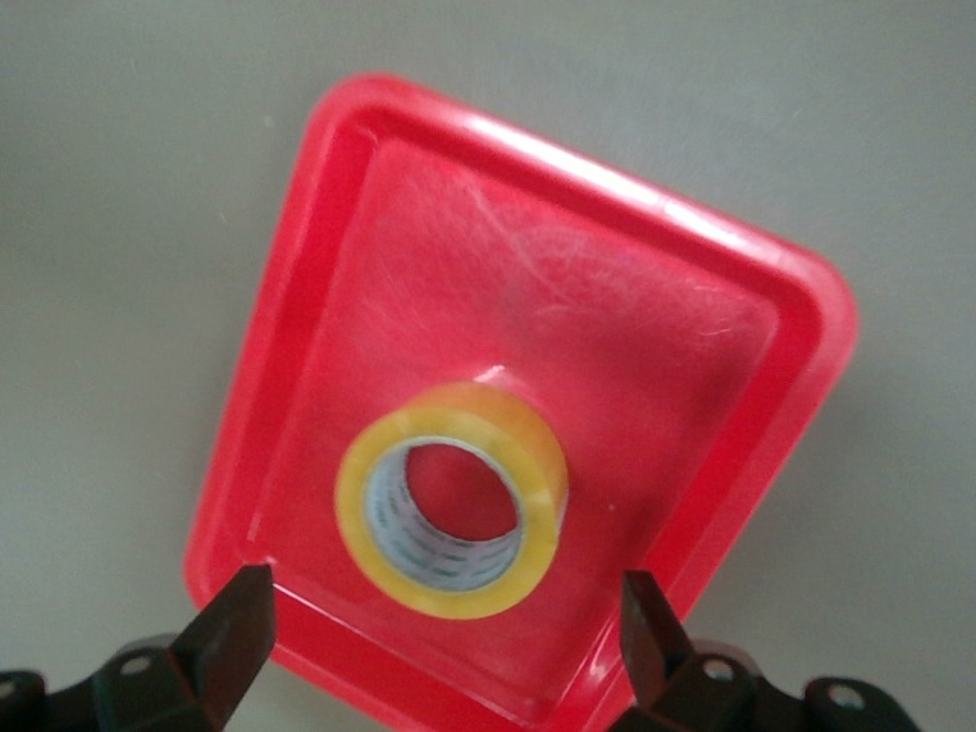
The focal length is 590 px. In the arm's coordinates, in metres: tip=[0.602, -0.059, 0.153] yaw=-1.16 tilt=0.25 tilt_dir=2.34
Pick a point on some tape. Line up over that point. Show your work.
Tape: pixel (528, 447)
Where the gripper would land: (521, 453)
Gap right in the picture ≈ 0.003 m
Gap up in the picture ≈ 0.001 m
Picture right, in the arm's axes = (cos(yaw), sin(yaw)) = (cos(-1.16), sin(-1.16)) = (0.399, -0.917)
Picture up, in the arm's axes = (-sin(yaw), cos(yaw)) = (0.917, 0.399)
Move = gap right × picture right + gap up × picture up = 0.003 × (0.399, -0.917) + 0.001 × (0.917, 0.399) = (0.002, -0.002) m
New position = tip + move = (0.602, -0.059) + (0.002, -0.002) = (0.604, -0.061) m
Distance to move = √(0.002² + (-0.002)²) = 0.003 m
Already lined up (within 0.02 m)? 0.003 < 0.02, so yes
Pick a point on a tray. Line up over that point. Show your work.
Tray: pixel (610, 305)
Where the gripper would land: (521, 453)
Gap right in the picture ≈ 0.037 m
Gap up in the picture ≈ 0.061 m
Picture right, in the arm's axes = (cos(yaw), sin(yaw)) = (cos(-1.16), sin(-1.16)) = (0.399, -0.917)
Picture up, in the arm's axes = (-sin(yaw), cos(yaw)) = (0.917, 0.399)
Move = gap right × picture right + gap up × picture up = 0.037 × (0.399, -0.917) + 0.061 × (0.917, 0.399) = (0.071, -0.010) m
New position = tip + move = (0.602, -0.059) + (0.071, -0.010) = (0.673, -0.069) m
Distance to move = √(0.071² + (-0.010)²) = 0.072 m
Already lined up (within 0.02 m)? 0.072 ≥ 0.02, so no
